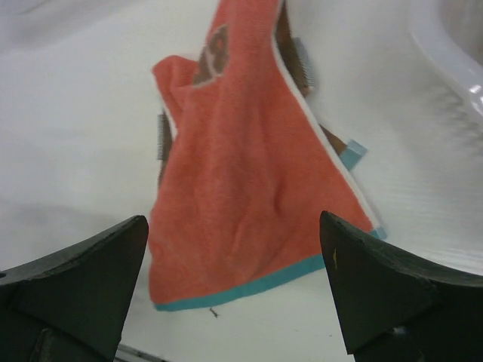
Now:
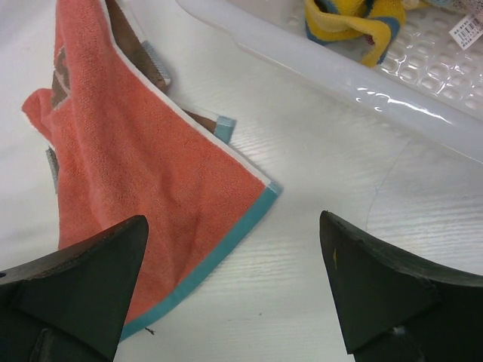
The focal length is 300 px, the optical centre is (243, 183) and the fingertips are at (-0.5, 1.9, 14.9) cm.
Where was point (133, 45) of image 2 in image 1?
[284, 39]
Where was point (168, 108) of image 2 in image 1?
[305, 118]
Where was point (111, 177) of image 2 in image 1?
[234, 173]
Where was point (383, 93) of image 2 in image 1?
out of view
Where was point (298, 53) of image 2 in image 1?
out of view
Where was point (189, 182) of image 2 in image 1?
[300, 197]
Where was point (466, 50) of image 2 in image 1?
out of view
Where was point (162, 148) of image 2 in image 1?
[284, 156]
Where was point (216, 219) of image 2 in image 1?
[310, 239]
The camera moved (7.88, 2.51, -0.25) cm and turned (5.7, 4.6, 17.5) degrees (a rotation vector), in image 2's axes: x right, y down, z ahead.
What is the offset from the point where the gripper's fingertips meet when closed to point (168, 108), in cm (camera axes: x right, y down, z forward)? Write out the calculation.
Match in image 1: (305, 118)
Lens distortion: small
Without the rotation = (305, 118) rotated by (-5.7, -4.6, -17.5) degrees = (262, 137)
Parallax in x = 262 − 168 = 94 px
Pixels from centre = 262 − 243 = 19 px
Depth = (focal length × move right − pixels from centre × move ahead) ÷ parallax = (300 × 7.88 − 19 × (-0.25)) ÷ 94 = (2364 − (-4.75)) ÷ 94 = 2368.75 ÷ 94 = 25.2 cm
Right of the camera = (x − centre x) × depth ÷ focal length = (168 − 243) × 25.2 ÷ 300 = -6.3 cm
Down from the camera = (y − centre y) × depth ÷ focal length = (108 − 183) × 25.2 ÷ 300 = -6.3 cm
Offset = (right, down, depth) − fingertips = (-6.3, -6.3, 25.2) − (-0.5, 1.9, 14.9) = (-5.8, -8.2, 10.3) cm
Is that point where the fingertips would close? no
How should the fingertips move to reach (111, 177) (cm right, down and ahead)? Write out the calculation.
Match in image 1: (234, 173)
Lens distortion: small
Without the rotation = (234, 173) rotated by (-5.7, -4.6, -17.5) degrees = (212, 209)
Parallax in x = 212 − 111 = 101 px
Pixels from centre = 212 − 243 = -31 px
Depth = (focal length × move right − pixels from centre × move ahead) ÷ parallax = (300 × 7.88 − (-31) × (-0.25)) ÷ 101 = (2364 − 7.75) ÷ 101 = 2356.25 ÷ 101 = 23.3 cm
Right of the camera = (x − centre x) × depth ÷ focal length = (111 − 243) × 23.3 ÷ 300 = -10.3 cm
Down from the camera = (y − centre y) × depth ÷ focal length = (177 − 183) × 23.3 ÷ 300 = -0.5 cm
Offset = (right, down, depth) − fingertips = (-10.3, -0.5, 23.3) − (-0.5, 1.9, 14.9) = (-9.8, -2.4, 8.4) cm
Is that point where the fingertips would close? no
